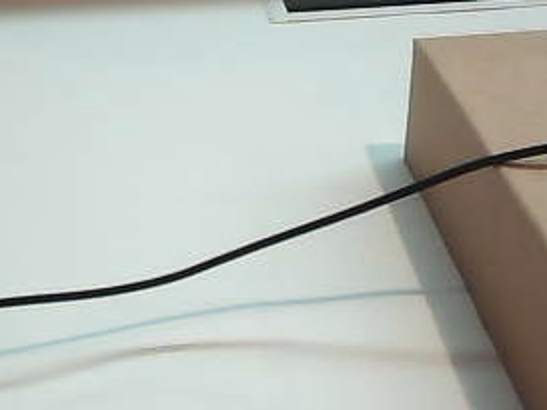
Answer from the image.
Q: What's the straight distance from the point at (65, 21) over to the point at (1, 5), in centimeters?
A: around 7.0 cm
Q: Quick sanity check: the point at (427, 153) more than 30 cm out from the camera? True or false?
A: true
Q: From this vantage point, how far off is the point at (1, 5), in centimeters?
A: around 68.4 cm
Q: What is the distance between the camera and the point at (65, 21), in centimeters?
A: around 65.2 cm
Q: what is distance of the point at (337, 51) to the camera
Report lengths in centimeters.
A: around 59.8 cm
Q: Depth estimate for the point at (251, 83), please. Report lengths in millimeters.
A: around 558 mm
